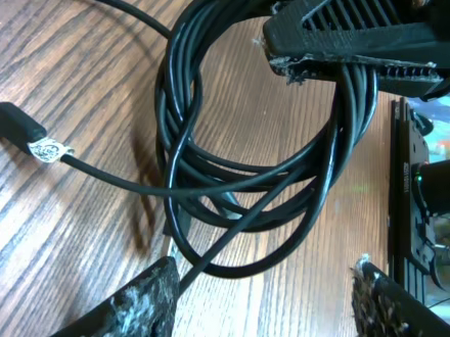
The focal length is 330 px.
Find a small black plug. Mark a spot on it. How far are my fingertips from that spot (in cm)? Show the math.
Where the fingertips would meet: pixel (267, 275), depth: about 9.5 cm
Small black plug: pixel (14, 126), depth: about 13.0 cm
Forward = object depth - fingertip depth = 13.0 - 9.5 = 3.5 cm
Right of the fingertips: about -10.1 cm
Down from the fingertips: about -4.6 cm
Distance = sqrt(forward^2 + right^2 + down^2) = sqrt(3.5^2 + (-10.1)^2 + (-4.6)^2) = 11.6 cm
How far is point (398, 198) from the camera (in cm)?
40.6
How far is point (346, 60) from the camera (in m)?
0.13
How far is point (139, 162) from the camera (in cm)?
17.8
